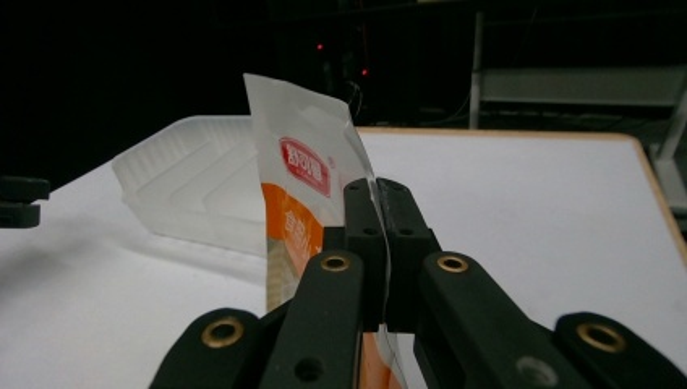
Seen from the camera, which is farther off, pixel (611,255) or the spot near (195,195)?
The spot near (195,195).
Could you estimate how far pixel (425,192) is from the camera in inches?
Around 15.7 inches.
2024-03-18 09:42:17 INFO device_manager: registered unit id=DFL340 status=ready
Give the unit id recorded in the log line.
The unit id in the log line is DFL340.
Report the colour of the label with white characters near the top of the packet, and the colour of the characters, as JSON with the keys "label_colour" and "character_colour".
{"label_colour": "red", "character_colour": "white"}
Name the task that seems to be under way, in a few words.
Gripping and moving a packet
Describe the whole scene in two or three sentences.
A black gripper holds an upright packet, coloured white and orange, above a white table with a wood-coloured edge. A translucent plastic tray sits behind it on the left. The background is dark, with a couple of small red lights and some metal supports.
